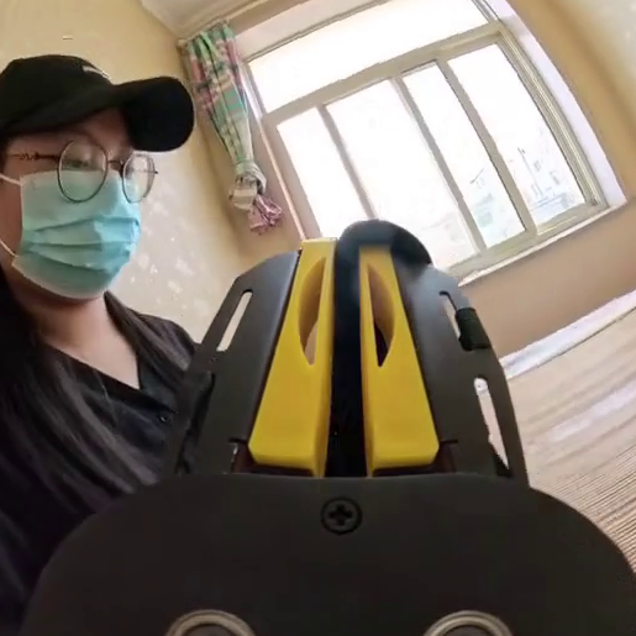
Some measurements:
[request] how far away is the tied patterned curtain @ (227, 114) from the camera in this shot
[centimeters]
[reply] Looks like 166.4 centimeters.
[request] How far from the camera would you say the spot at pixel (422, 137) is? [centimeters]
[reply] It's 167.8 centimeters away.
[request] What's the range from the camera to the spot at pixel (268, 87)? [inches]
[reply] I'd say 73.1 inches.
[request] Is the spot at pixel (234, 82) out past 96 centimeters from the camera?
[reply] yes
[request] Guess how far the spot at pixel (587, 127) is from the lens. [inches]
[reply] Depth: 51.9 inches.
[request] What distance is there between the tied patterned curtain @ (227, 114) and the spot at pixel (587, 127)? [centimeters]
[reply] Roughly 204.4 centimeters.
